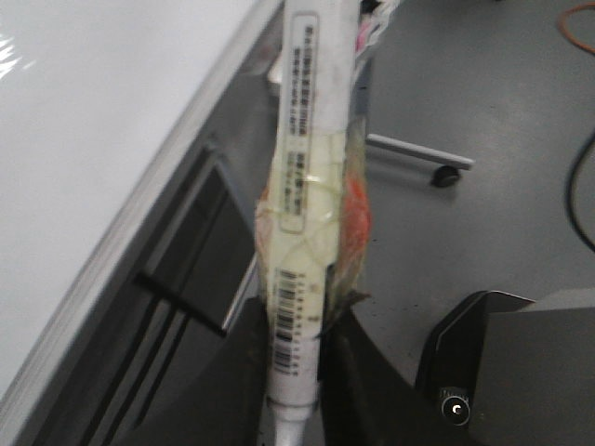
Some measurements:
From this vantage point, how far off is the point at <426, 187>? I need it in centimetres. Use a full sentence.
The distance from the camera to the point at <426, 187> is 121.2 cm.
the depth at the castor leg? I need it in centimetres. Use a full sentence.
From where the picture was taken, the castor leg is about 117.7 cm away.
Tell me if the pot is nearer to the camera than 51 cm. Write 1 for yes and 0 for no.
I'd need a view that shows the pot, and this one doesn't.
